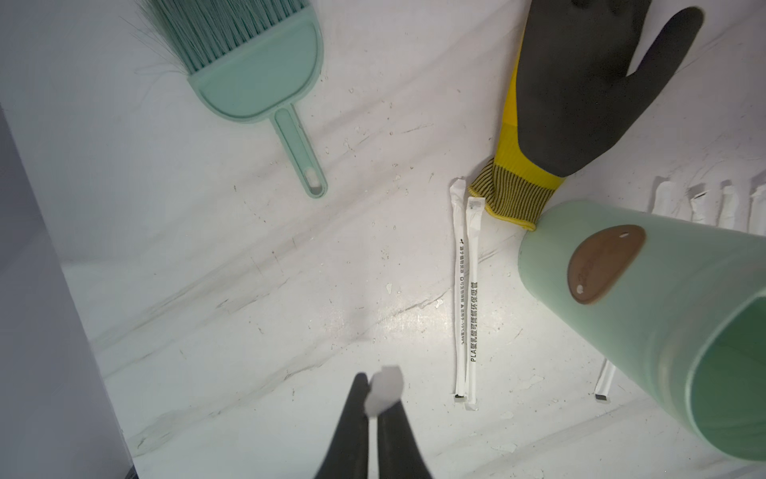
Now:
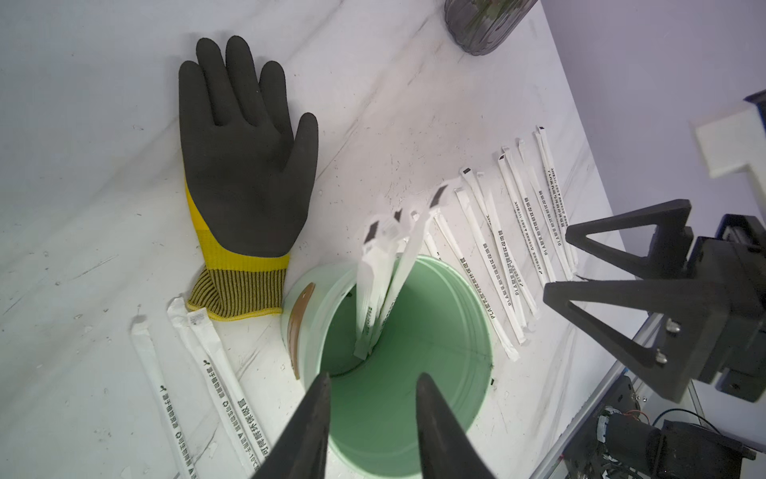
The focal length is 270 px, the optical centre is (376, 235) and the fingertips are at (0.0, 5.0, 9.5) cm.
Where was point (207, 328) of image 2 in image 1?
[476, 215]
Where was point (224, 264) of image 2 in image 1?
[510, 164]
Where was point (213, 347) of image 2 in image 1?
[473, 232]
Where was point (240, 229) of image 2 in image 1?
[542, 136]
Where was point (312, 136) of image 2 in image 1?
[685, 41]
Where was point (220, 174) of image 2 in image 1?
[547, 69]
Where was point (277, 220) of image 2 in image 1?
[580, 138]
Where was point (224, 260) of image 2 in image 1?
[513, 160]
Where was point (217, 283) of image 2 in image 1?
[497, 180]
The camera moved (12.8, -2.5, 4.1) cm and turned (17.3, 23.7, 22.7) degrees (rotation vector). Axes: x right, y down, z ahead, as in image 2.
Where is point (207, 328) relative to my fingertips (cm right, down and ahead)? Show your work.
Match in image 1: (476, 215)
Lens distortion: small
Without the rotation = (476, 215) rotated by (-17.3, -23.7, -22.7) degrees = (364, 281)
Disparity in x = 364 − 207 = 157 px
Pixels from centre = 364 − 376 = -12 px
Depth = (focal length × move right − pixels from centre × move ahead) / disparity = (270 × 12.8 − (-12) × 4.1) / 157 = (3456 − (-49.2)) / 157 = 3505.2 / 157 = 22.3 cm
Right of the camera ≈ -14.0 cm
Down from the camera ≈ 7.2 cm
From the fingertips = (right, down, depth) − fingertips = (-14.0, 7.2, 22.3) − (0.0, 5.0, 9.5) = (-14.0, 2.2, 12.8) cm
Would the fingertips close on that exact spot? no
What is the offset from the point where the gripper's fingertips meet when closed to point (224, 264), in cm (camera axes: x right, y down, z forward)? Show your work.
Match in image 1: (510, 164)
Lens distortion: small
Without the rotation = (510, 164) rotated by (-17.3, -23.7, -22.7) degrees = (371, 229)
Disparity in x = 371 − 224 = 147 px
Pixels from centre = 371 − 376 = -5 px
Depth = (focal length × move right − pixels from centre × move ahead) / disparity = (270 × 12.8 − (-5) × 4.1) / 147 = (3456 − (-20.5)) / 147 = 3476.5 / 147 = 23.6 cm
Right of the camera ≈ -13.3 cm
Down from the camera ≈ 2.3 cm
From the fingertips = (right, down, depth) − fingertips = (-13.3, 2.3, 23.6) − (0.0, 5.0, 9.5) = (-13.3, -2.7, 14.1) cm
Would the fingertips close on that exact spot? no
